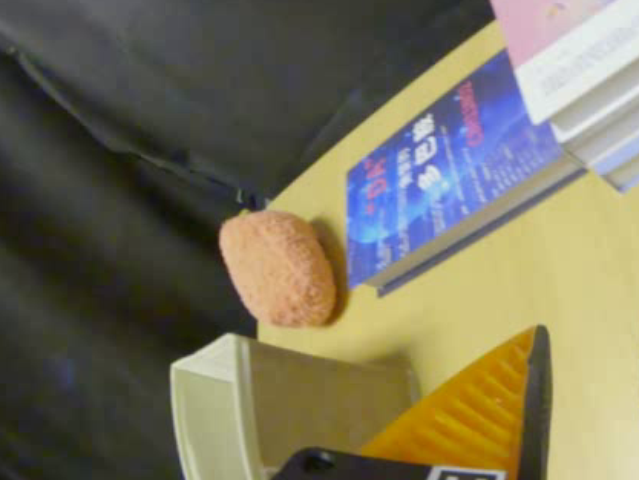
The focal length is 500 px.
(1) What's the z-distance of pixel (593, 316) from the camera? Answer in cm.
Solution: 29.9 centimetres
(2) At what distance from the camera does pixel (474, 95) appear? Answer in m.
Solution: 0.443 metres
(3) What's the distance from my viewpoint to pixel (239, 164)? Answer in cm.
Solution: 90.4 centimetres
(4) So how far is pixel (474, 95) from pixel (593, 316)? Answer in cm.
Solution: 26.7 centimetres
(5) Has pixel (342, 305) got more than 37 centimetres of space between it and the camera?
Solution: Yep
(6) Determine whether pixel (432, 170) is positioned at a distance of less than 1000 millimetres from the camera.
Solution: Yep
